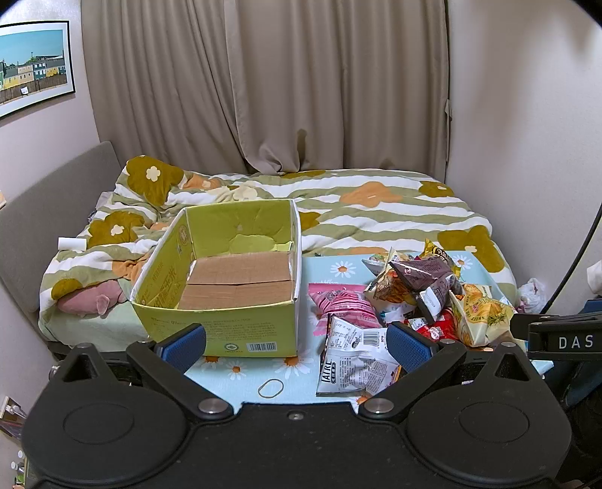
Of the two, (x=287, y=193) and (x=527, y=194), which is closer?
(x=527, y=194)

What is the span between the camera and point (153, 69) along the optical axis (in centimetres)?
117.7

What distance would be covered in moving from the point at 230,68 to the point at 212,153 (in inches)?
21.71

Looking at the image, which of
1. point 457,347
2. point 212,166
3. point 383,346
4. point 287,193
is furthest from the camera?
point 212,166

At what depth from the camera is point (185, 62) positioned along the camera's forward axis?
3.867 ft

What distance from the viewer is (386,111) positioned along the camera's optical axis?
54.52 inches

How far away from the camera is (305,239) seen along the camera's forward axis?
0.970 meters

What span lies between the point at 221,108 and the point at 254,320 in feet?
4.666

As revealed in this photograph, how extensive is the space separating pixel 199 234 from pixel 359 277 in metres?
0.363

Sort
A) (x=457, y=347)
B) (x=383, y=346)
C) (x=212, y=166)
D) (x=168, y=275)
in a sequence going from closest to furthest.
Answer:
1. (x=457, y=347)
2. (x=383, y=346)
3. (x=168, y=275)
4. (x=212, y=166)

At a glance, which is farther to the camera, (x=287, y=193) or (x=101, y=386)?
(x=287, y=193)

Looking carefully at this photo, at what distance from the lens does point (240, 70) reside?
1184 millimetres

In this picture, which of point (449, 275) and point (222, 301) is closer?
point (449, 275)

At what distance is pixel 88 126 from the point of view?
1244mm

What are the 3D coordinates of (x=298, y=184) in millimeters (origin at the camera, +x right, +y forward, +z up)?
(9, 1341, 370)

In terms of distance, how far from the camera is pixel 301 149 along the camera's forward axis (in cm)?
150.9

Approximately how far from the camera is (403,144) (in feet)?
4.907

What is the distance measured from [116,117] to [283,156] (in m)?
1.107

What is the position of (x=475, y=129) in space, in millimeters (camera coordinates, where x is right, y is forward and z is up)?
(921, 1115, 671)

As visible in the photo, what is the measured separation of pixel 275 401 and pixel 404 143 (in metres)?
1.592

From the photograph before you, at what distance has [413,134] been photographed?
1.451 m

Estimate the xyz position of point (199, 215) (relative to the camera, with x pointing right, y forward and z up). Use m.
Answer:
(-0.214, 0.590, 0.097)

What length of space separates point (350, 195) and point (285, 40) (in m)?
0.908
